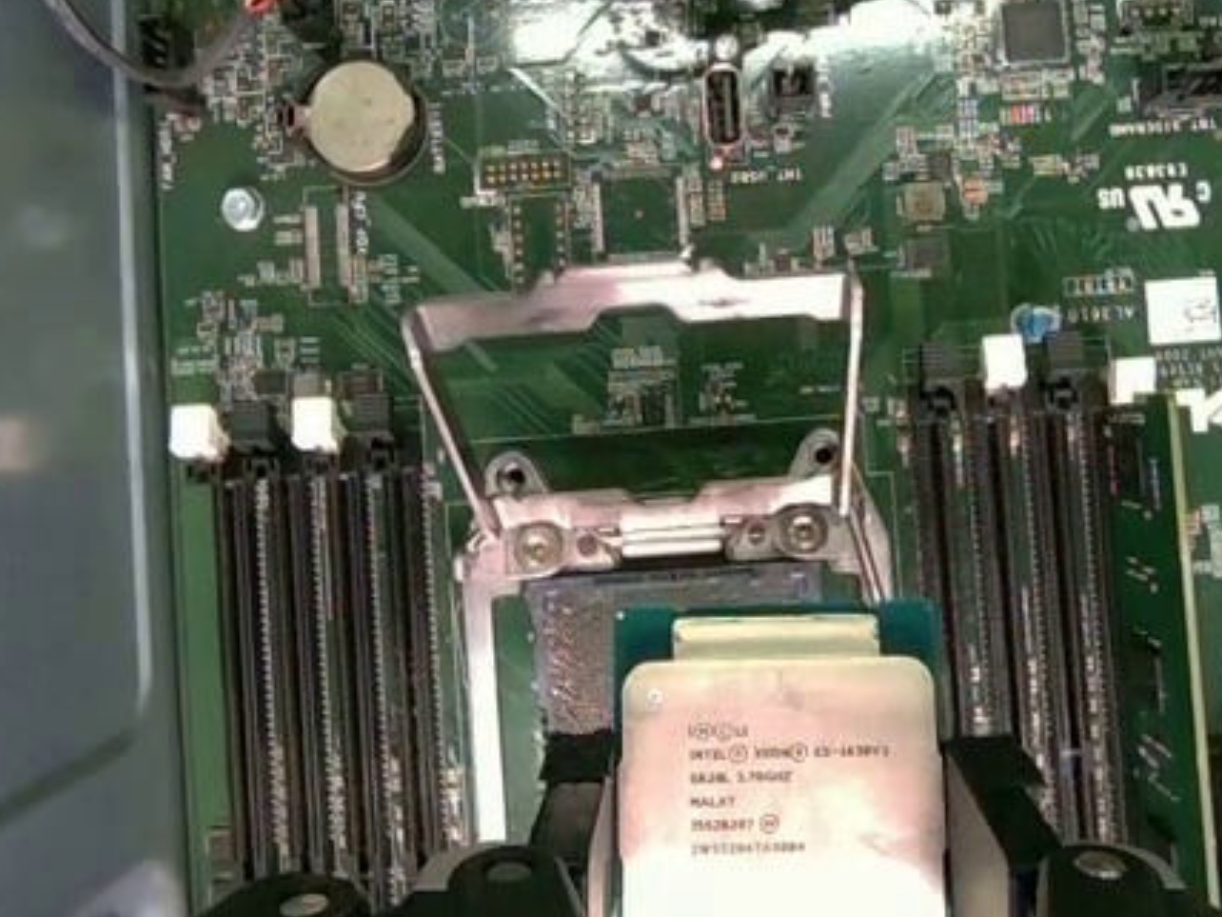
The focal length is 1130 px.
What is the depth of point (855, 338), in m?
0.20
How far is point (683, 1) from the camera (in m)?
0.21
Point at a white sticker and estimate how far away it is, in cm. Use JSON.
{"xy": [1180, 307], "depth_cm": 20.3}
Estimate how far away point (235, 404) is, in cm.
19.2
